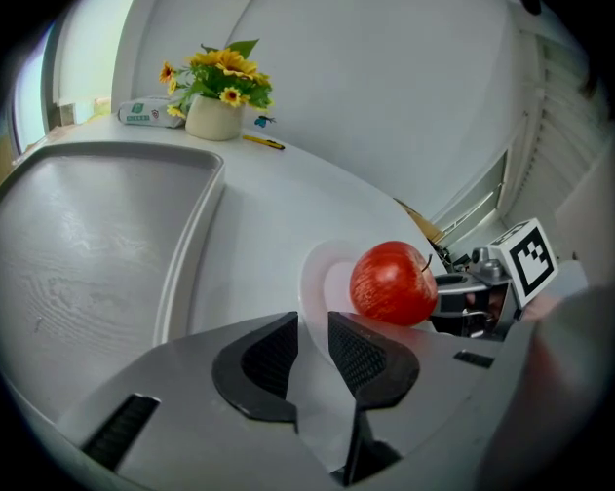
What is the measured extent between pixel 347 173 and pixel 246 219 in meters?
0.444

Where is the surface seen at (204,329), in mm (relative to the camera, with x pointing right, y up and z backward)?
(-66, -55, -76)

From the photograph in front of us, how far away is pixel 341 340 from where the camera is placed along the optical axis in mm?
83

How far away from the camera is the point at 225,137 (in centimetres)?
22.8

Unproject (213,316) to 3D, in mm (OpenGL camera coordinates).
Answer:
(-63, -48, -84)

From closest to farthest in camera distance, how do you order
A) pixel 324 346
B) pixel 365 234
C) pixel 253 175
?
pixel 324 346, pixel 253 175, pixel 365 234

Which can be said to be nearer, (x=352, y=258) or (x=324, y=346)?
(x=324, y=346)

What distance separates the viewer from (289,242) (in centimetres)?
15.8

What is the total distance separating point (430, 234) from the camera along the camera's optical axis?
1335 mm

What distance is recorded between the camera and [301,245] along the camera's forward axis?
6.39 inches

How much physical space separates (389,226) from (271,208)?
0.988 feet

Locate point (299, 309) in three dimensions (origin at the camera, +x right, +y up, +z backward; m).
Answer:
(-0.007, -0.054, -0.119)

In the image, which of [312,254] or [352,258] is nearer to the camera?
[312,254]

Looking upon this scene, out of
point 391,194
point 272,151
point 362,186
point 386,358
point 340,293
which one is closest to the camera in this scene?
point 386,358

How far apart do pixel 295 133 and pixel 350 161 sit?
0.262 metres

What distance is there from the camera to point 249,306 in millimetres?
101

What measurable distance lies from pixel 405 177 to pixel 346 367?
94.4cm

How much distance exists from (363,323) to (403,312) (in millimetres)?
44

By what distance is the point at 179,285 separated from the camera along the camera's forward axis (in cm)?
6.5

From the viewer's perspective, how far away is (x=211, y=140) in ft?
0.695

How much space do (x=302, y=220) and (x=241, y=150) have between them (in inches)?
7.67

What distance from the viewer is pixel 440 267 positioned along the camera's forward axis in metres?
0.382
